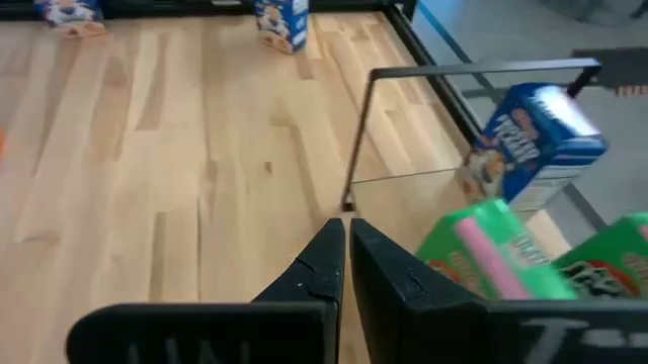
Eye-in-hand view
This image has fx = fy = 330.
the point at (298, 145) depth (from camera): 16.9 in
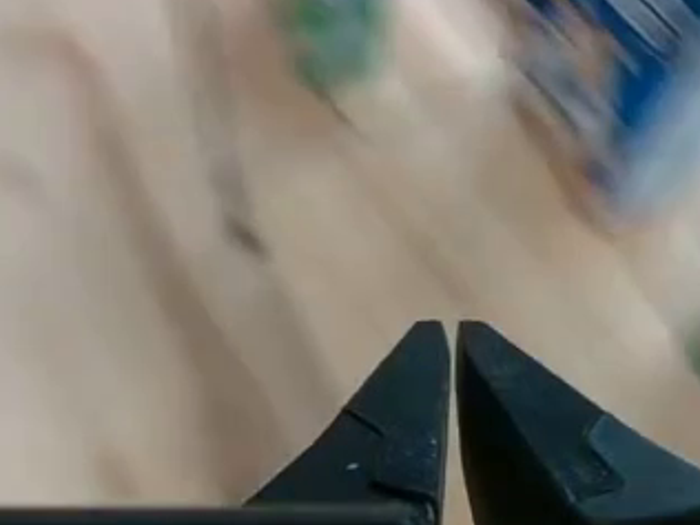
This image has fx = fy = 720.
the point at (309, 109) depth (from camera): 13.8 in
